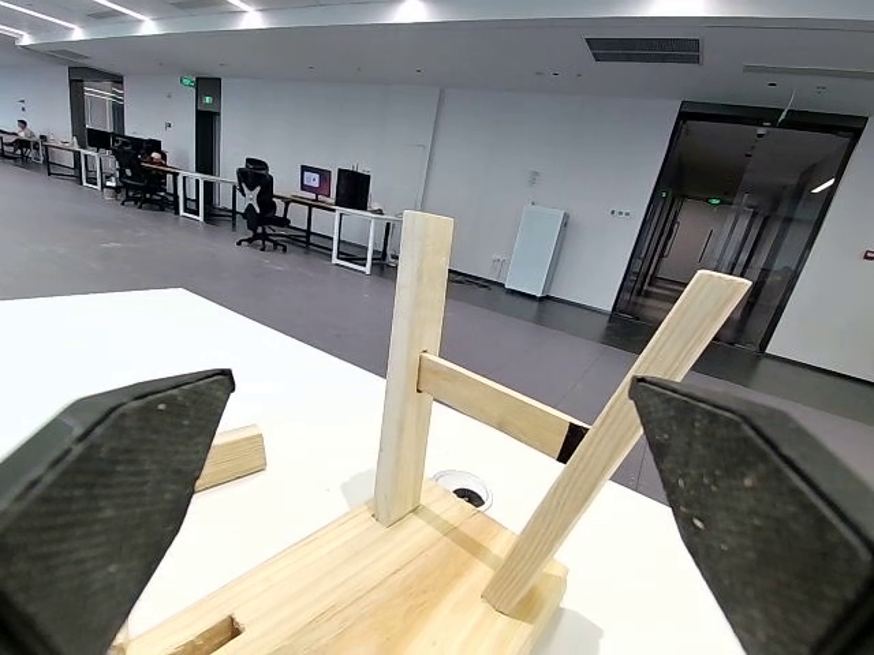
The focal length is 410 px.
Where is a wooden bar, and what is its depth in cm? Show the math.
Location: (553, 433)
Endpoints: (489, 423), (507, 387)
Apparent span = √((507 − 489)² + (423 − 387)²) = 40 px
Actual span ≈ 2.5 cm
Depth = focal length × actual span / apparent span = 410 × 2.5 / 40 = 25.6 cm
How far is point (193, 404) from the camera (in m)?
0.079
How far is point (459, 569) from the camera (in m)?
0.271
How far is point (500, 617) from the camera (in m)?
0.246
